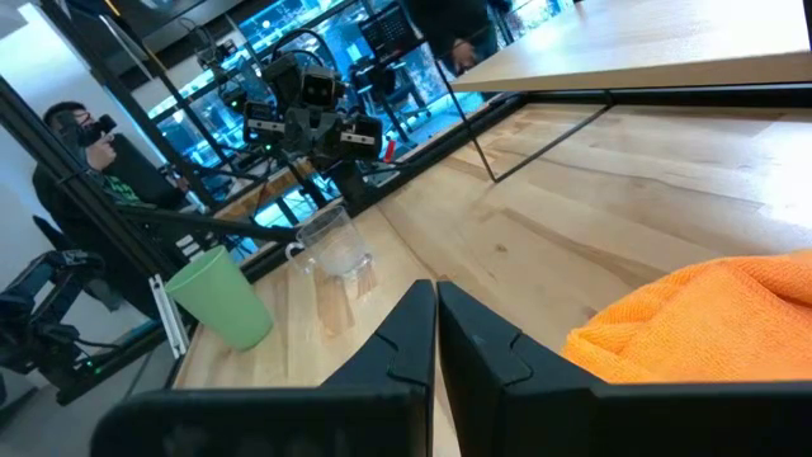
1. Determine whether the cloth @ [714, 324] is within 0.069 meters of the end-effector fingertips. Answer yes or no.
no
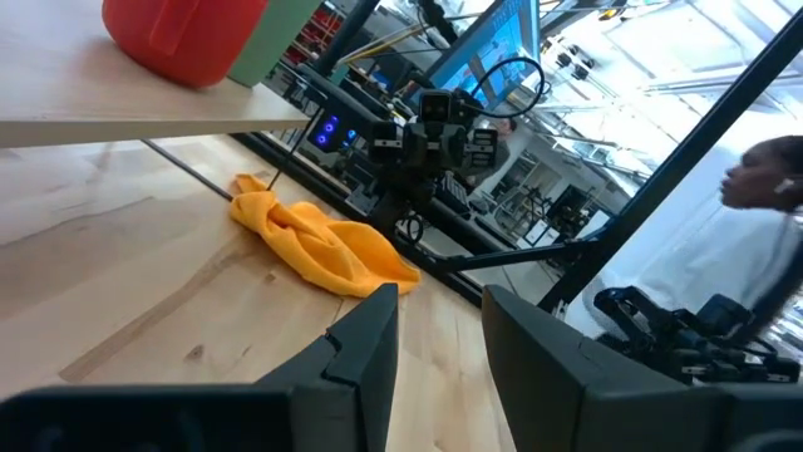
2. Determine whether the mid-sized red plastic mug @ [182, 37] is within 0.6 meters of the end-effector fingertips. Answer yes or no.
yes
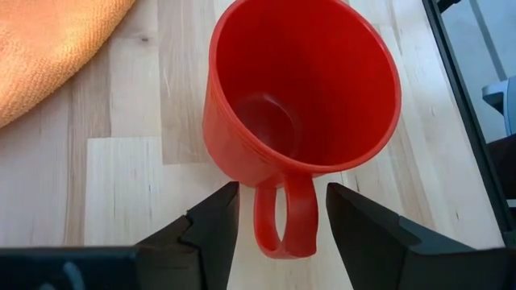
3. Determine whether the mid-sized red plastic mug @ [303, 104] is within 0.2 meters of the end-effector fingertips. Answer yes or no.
yes
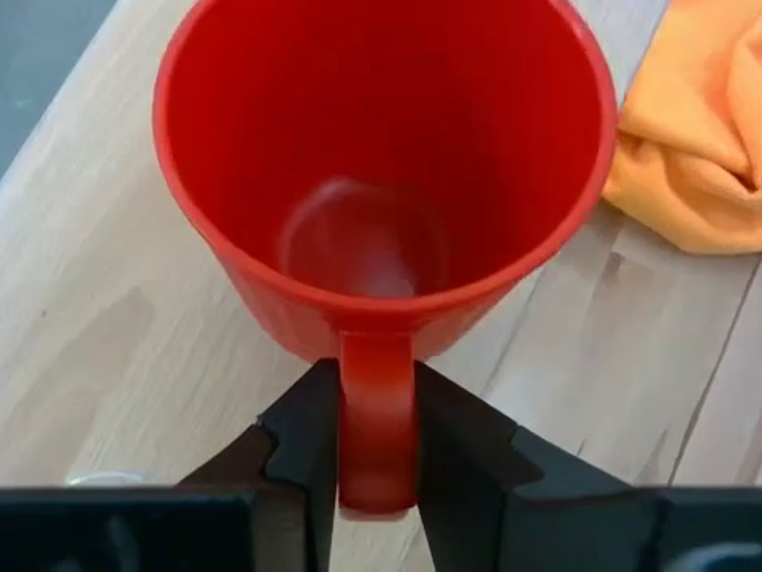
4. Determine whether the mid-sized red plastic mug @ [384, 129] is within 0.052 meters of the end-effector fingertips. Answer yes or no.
no
